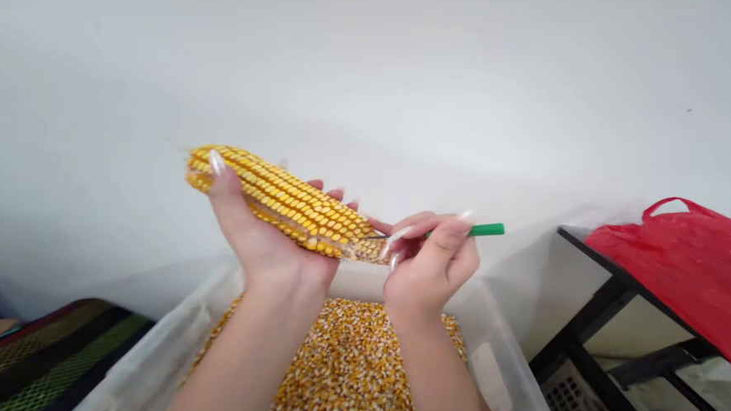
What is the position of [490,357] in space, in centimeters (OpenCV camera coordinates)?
(21.5, 34.6, 42.5)

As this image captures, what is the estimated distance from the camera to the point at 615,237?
0.307 m

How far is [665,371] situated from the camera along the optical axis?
1.037 feet

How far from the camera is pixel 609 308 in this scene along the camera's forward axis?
38.2cm

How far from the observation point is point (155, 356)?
0.345 metres

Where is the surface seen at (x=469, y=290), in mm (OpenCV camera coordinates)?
(232, 251, 554)

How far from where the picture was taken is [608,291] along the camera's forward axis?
0.375 meters

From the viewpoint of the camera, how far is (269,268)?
18.2 cm

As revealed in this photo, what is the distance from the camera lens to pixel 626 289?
351mm

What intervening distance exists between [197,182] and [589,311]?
0.612 meters

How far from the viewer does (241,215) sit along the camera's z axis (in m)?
0.185

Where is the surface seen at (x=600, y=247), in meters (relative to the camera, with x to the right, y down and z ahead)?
(0.322, 0.077, 0.316)

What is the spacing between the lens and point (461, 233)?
6.05 inches
